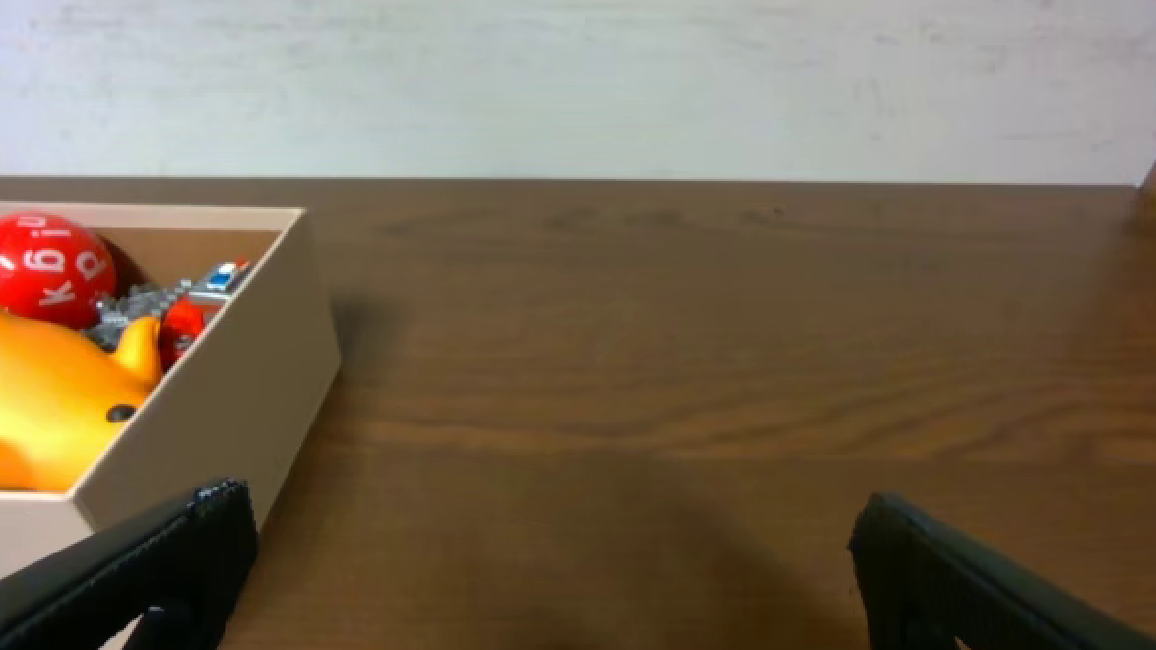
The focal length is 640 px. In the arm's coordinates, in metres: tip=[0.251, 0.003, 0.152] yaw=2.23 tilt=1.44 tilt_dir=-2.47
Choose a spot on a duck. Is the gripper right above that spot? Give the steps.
Duck: at (2, 394)
Spot straight below the gripper: below the picture
Error right in the picture ~ -0.213 m
Error up in the picture ~ 0.122 m
Picture right, in the arm's axes = (cos(yaw), sin(yaw)) = (cos(2.23), sin(2.23)) = (-0.612, 0.790)
Picture up, in the arm's axes = (-sin(yaw), cos(yaw)) = (-0.790, -0.612)
Move = error right * picture right + error up * picture up = -0.213 * (-0.612, 0.790) + 0.122 * (-0.790, -0.612) = (0.034, -0.243) m
Goal = tip + move = (0.251, 0.003) + (0.034, -0.243) = (0.285, -0.240) m
Length of the move = sqrt(0.034**2 + (-0.243)**2) = 0.245 m
Lined up (within 0.02 m)? 0.245 >= 0.02, so no
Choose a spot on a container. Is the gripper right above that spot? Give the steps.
Container: at (249, 394)
Spot straight below the gripper: below the picture
Error right in the picture ~ -0.137 m
Error up in the picture ~ 0.150 m
Picture right, in the arm's axes = (cos(yaw), sin(yaw)) = (cos(2.23), sin(2.23)) = (-0.612, 0.790)
Picture up, in the arm's axes = (-sin(yaw), cos(yaw)) = (-0.790, -0.612)
Move = error right * picture right + error up * picture up = -0.137 * (-0.612, 0.790) + 0.150 * (-0.790, -0.612) = (-0.035, -0.200) m
Goal = tip + move = (0.251, 0.003) + (-0.035, -0.200) = (0.216, -0.197) m
Length of the move = sqrt((-0.035)**2 + (-0.200)**2) = 0.203 m
Lined up (within 0.02 m)? 0.203 >= 0.02, so no
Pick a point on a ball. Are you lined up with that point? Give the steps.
Ball: at (32, 268)
Spot straight below the gripper: below the picture
Error right in the picture ~ -0.250 m
Error up in the picture ~ 0.199 m
Picture right, in the arm's axes = (cos(yaw), sin(yaw)) = (cos(2.23), sin(2.23)) = (-0.612, 0.790)
Picture up, in the arm's axes = (-sin(yaw), cos(yaw)) = (-0.790, -0.612)
Move = error right * picture right + error up * picture up = -0.250 * (-0.612, 0.790) + 0.199 * (-0.790, -0.612) = (-0.004, -0.319) m
Goal = tip + move = (0.251, 0.003) + (-0.004, -0.319) = (0.247, -0.316) m
Length of the move = sqrt((-0.004)**2 + (-0.319)**2) = 0.319 m
Lined up (within 0.02 m)? 0.319 >= 0.02, so no
